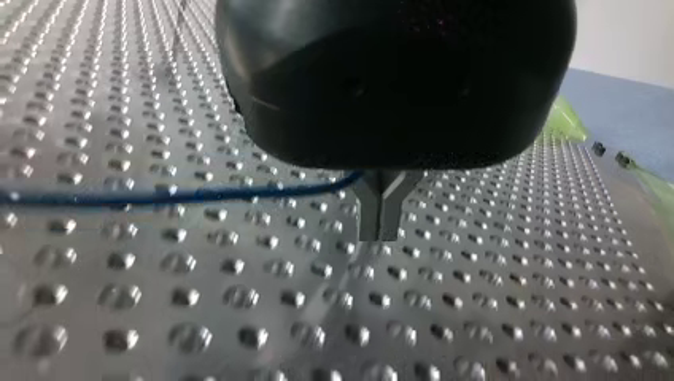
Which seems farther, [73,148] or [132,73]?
[132,73]

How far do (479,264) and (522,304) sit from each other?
23 mm

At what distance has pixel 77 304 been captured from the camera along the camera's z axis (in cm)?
10.5

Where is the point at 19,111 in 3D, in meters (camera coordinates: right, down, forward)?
(-0.119, -0.035, 0.178)

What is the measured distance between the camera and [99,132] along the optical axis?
0.184 meters

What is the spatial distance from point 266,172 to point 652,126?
80.9 cm

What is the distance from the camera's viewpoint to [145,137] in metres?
0.194

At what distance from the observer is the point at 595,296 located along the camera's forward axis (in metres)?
0.199

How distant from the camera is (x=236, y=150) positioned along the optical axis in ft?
0.701

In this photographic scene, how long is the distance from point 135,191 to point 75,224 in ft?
0.090

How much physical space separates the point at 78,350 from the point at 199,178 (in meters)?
0.091

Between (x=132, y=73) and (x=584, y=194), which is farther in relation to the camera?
(x=584, y=194)

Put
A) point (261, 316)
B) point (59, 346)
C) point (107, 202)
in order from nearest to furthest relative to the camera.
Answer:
point (59, 346) → point (261, 316) → point (107, 202)

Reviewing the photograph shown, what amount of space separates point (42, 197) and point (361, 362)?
99 mm

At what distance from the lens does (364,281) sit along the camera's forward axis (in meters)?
0.151

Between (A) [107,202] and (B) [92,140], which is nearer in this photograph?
(A) [107,202]

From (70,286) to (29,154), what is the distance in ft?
0.228

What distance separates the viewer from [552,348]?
0.501ft

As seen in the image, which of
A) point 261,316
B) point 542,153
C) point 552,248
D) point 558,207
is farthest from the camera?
point 542,153

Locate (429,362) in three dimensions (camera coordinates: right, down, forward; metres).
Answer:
(0.023, 0.041, 0.127)

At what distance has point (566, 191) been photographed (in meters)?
0.346

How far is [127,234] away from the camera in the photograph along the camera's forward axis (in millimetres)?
134

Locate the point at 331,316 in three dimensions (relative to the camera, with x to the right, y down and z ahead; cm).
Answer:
(-0.3, 3.0, 13.0)
